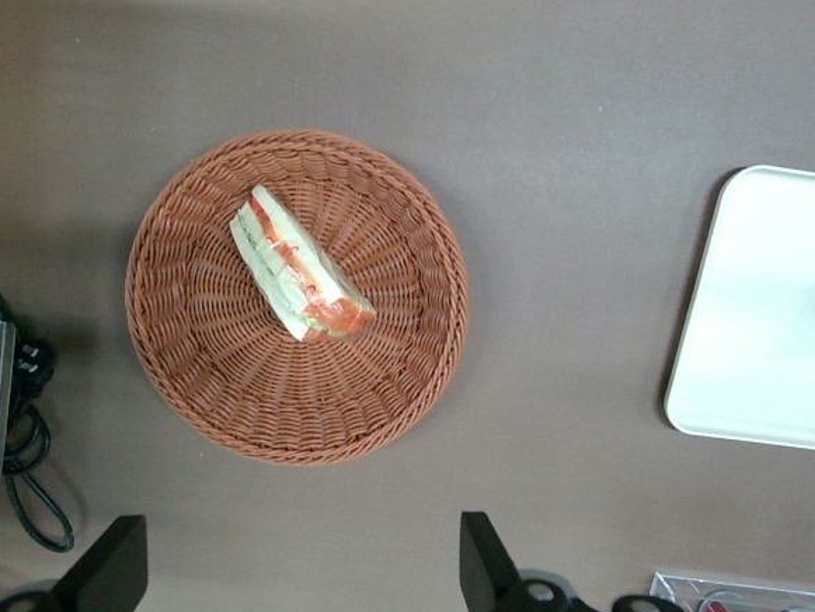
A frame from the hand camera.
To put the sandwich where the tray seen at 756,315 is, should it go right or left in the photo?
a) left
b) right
b) right

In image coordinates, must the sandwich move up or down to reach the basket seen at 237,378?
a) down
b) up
a) down

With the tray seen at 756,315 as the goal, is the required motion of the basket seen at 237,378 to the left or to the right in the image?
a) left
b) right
b) right

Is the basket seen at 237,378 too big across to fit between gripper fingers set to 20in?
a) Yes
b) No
b) No

